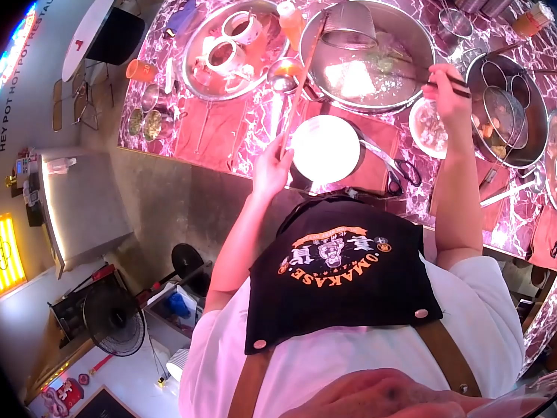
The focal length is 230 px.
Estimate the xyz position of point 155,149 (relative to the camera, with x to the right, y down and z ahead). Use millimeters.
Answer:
(-516, -242, 826)

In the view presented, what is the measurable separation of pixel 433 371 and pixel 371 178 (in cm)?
53.2

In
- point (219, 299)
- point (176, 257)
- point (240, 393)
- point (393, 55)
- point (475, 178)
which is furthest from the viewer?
point (176, 257)

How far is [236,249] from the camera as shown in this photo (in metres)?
0.461

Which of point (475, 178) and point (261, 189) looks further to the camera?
point (261, 189)

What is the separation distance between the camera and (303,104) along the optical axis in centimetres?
61.0

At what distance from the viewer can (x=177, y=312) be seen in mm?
1353

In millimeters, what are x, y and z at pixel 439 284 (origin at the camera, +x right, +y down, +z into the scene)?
(179, 87, 202)

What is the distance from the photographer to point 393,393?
5.6 cm

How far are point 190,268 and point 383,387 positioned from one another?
6.890 ft

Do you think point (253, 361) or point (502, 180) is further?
point (502, 180)

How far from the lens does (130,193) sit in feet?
6.712

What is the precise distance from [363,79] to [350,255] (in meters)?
0.578

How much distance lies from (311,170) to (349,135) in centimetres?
15.1

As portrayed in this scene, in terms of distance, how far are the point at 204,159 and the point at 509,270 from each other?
215.4 centimetres

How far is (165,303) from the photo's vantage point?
135.9cm

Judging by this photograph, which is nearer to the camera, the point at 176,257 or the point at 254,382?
the point at 254,382

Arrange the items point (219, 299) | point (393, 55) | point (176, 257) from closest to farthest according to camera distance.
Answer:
point (219, 299) → point (393, 55) → point (176, 257)

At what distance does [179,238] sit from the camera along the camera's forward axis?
1.935 metres

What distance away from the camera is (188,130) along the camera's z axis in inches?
29.42

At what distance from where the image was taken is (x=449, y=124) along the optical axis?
0.266 meters

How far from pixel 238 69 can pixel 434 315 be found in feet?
2.826

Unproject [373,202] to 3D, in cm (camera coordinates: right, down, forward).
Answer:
(26.7, -1.8, 60.8)
